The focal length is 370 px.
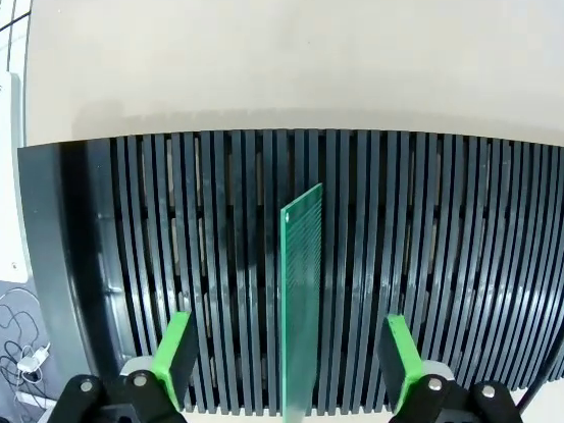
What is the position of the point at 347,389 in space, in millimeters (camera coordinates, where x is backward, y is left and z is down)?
(-209, -41, 112)

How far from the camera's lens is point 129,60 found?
0.192 meters

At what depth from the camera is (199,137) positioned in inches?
7.23

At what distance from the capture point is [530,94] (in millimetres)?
191

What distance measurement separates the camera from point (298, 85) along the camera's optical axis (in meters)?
0.195

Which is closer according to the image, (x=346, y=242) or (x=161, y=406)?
(x=161, y=406)

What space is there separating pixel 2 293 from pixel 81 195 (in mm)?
1549

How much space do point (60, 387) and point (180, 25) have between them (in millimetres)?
1721

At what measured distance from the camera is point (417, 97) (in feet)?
0.638

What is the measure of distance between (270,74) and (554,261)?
21.7 cm

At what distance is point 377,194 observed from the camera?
0.608 feet

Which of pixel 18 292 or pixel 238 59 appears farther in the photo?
pixel 18 292

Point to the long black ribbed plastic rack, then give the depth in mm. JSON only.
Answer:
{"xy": [466, 255], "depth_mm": 190}

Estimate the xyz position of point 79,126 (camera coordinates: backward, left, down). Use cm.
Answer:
(-19.9, 12.6, -5.4)

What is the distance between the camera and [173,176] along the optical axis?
0.604 ft

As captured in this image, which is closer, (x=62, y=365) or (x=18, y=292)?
(x=62, y=365)

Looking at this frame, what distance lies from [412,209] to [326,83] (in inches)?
3.31

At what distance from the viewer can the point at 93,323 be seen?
0.185 meters
